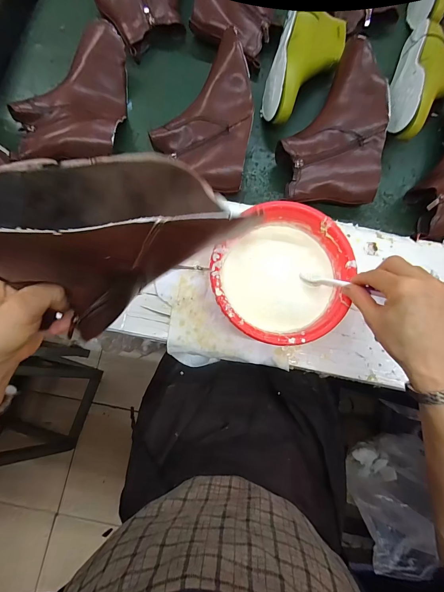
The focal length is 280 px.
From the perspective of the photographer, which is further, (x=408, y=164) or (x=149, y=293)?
(x=408, y=164)

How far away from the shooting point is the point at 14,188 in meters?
0.197

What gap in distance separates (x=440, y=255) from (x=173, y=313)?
43.6 cm

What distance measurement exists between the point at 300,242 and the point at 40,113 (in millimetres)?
490

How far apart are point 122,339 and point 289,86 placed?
0.692 meters

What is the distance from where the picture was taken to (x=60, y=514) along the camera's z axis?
103.4cm

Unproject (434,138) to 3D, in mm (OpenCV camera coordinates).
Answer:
(401, -297, 536)

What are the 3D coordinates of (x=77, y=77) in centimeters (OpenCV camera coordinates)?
(-25.4, -38.4, 49.8)

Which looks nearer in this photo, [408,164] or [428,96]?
[428,96]

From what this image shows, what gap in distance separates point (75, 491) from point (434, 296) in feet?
4.318

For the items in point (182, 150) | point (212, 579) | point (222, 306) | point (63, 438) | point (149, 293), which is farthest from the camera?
point (63, 438)

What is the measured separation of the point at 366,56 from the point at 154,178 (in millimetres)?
472

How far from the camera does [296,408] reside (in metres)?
0.475

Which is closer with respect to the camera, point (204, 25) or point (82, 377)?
point (204, 25)

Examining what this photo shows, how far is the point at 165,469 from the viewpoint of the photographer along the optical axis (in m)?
0.402

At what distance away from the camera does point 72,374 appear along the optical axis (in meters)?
1.146

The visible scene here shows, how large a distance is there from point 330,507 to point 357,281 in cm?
32.3

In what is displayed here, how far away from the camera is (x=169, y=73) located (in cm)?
57.8

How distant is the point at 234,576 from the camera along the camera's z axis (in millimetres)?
183

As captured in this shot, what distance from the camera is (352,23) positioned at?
21.88 inches

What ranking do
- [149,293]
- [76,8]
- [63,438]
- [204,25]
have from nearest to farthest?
[149,293] < [204,25] < [76,8] < [63,438]

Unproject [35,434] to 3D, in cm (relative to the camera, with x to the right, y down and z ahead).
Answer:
(-69.0, 51.2, 105.1)

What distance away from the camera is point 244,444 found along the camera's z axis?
1.396 ft
